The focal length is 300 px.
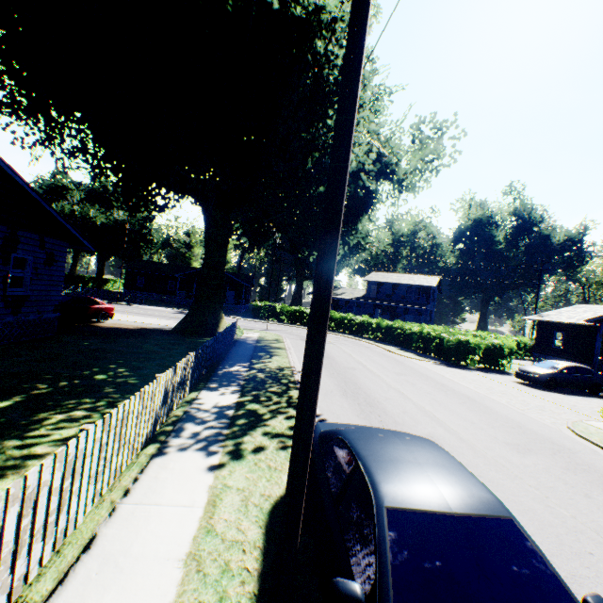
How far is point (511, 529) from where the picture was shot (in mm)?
2674

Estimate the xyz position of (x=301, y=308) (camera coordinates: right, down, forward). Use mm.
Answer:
(61, 910, 38844)

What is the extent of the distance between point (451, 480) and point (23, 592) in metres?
4.42

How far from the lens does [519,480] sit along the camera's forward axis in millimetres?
6512

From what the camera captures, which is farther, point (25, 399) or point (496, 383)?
point (496, 383)

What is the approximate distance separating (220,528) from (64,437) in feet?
13.1

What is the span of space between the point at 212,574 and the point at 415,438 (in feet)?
9.39

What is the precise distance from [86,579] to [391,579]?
10.3 ft

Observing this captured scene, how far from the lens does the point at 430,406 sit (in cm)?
1104

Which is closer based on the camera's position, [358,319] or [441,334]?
[441,334]

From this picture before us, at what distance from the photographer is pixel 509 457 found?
763 centimetres

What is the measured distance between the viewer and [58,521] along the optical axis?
340 centimetres

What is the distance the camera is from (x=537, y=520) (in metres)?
5.23

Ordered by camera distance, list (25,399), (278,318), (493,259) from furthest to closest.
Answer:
(493,259) > (278,318) > (25,399)

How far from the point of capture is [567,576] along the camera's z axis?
411 centimetres

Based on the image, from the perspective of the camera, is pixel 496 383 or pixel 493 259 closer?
pixel 496 383

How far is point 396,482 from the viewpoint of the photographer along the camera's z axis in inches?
116

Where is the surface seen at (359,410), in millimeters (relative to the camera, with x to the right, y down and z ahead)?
(1859, 3491, 9672)

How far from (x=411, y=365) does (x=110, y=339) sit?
17430 millimetres

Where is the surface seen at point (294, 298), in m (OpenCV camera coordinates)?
(-1.72, -0.80, 73.44)

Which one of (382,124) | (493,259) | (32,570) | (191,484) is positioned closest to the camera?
(32,570)

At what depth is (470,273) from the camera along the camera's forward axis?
7406 cm

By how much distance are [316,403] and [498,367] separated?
25.3 meters
